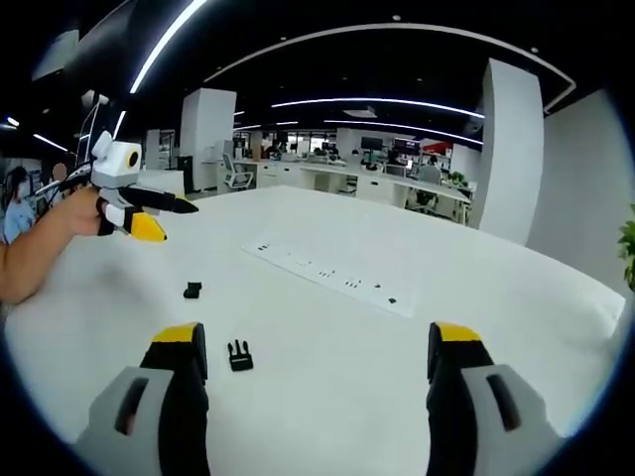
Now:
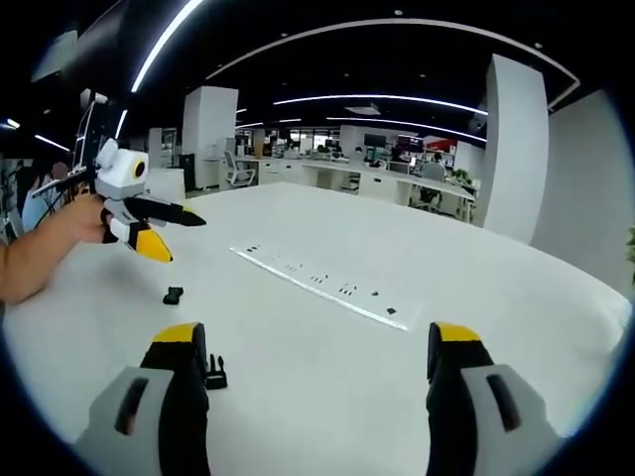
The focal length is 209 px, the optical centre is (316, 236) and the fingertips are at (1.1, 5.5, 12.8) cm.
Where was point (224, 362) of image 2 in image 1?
[248, 346]
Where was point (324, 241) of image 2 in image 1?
[328, 241]
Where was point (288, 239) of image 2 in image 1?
[294, 239]
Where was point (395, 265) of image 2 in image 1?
[394, 262]
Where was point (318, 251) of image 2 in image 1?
[323, 249]
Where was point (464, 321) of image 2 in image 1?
[463, 321]
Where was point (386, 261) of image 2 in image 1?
[386, 258]
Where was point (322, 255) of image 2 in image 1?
[327, 253]
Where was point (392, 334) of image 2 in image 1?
[393, 321]
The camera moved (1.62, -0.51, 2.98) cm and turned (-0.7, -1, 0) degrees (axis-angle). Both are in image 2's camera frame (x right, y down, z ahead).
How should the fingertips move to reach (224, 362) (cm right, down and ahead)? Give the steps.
Match in image 1: (248, 346)
Lens distortion: too large to triangulate
Depth by eye ≈ 13.9 cm
Right of the camera ≈ -7.7 cm
Down from the camera ≈ 10.5 cm
Offset = (right, down, depth) - fingertips = (-7.7, 10.5, 13.9) - (1.1, 5.5, 12.8) = (-8.8, 5.0, 1.1) cm
Between the fingers? no
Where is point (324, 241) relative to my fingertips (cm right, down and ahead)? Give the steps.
Match in image 1: (328, 241)
Lens distortion: small
Without the rotation = (328, 241) rotated by (0.7, 1, 0) degrees = (332, 238)
Shift in x = 332 - 324 = 8 px, too small to triangulate
Depth by eye ≈ 37.9 cm
Right of the camera = (x - centre x) × depth / focal length = (324 - 316) × 37.9 / 209 = 1.5 cm
Down from the camera = (y - centre y) × depth / focal length = (241 - 236) × 37.9 / 209 = 0.9 cm
Offset = (right, down, depth) - fingertips = (1.5, 0.9, 37.9) - (1.1, 5.5, 12.8) = (0.4, -4.6, 25.1) cm
Between the fingers? no
